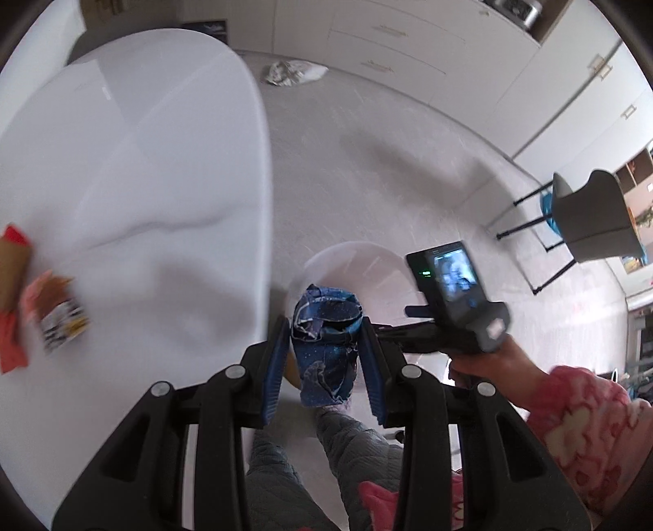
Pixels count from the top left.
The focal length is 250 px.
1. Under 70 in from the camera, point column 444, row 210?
Yes.
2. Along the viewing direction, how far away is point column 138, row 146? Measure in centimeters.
18.2 cm.
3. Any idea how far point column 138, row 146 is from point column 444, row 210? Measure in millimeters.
1275 mm.
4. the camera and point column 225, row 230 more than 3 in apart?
Yes.
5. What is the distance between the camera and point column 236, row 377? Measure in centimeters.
7.4 cm.
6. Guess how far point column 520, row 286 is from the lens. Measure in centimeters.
112.0 cm.
